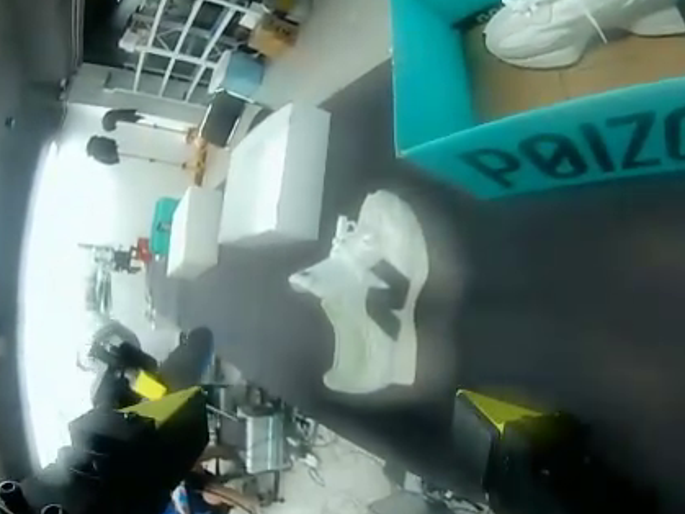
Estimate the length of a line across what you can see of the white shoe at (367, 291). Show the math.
Physical size ≈ 24.6 cm
Endpoints: (343, 219), (399, 383)
Size in the image = sqrt((399 - 343)^2 + (383 - 219)^2) = 173 px
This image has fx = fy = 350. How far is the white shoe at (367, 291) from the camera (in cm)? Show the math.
Distance = focal length * physical size / size in the image = 350 * 24.6 / 173 = 49.8 cm
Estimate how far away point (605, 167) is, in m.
0.243
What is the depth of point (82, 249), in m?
1.485
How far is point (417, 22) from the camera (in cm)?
35.9
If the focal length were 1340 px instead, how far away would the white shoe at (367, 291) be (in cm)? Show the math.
Distance = focal length * physical size / size in the image = 1340 * 24.6 / 173 = 190.5 cm
